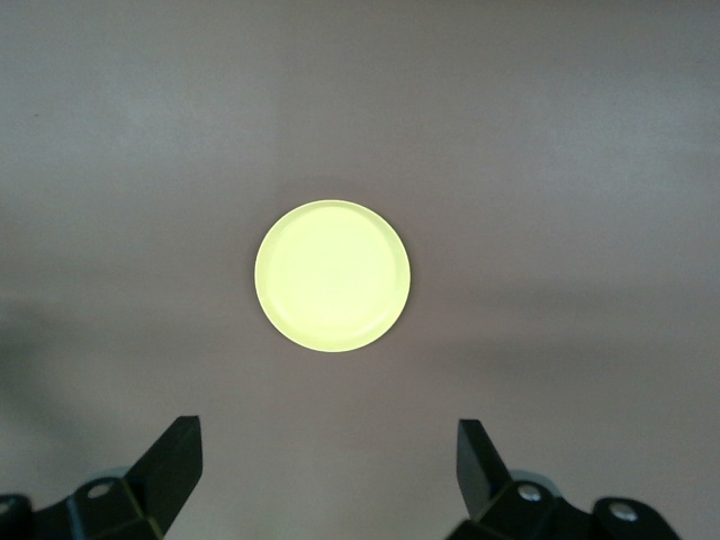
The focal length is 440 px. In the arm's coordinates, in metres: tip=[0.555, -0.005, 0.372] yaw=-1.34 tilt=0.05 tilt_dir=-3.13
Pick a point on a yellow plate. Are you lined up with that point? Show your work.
Yellow plate: at (333, 277)
Going straight down, the gripper lands at: (354, 271)
Offset right in the picture ≈ -0.024 m
Offset up in the picture ≈ -0.008 m
Picture right, in the arm's axes = (cos(yaw), sin(yaw)) = (cos(-1.34), sin(-1.34)) = (0.229, -0.973)
Picture up, in the arm's axes = (-sin(yaw), cos(yaw)) = (0.973, 0.229)
Move = offset right · picture right + offset up · picture up = -0.024 · (0.229, -0.973) + (-0.008) · (0.973, 0.229) = (-0.013, 0.022) m
Target = tip + move = (0.555, -0.005) + (-0.013, 0.022) = (0.542, 0.017) m
Distance to move = √((-0.013)² + 0.022²) = 0.026 m
Lined up (within 0.02 m)? 0.026 ≥ 0.02, so no
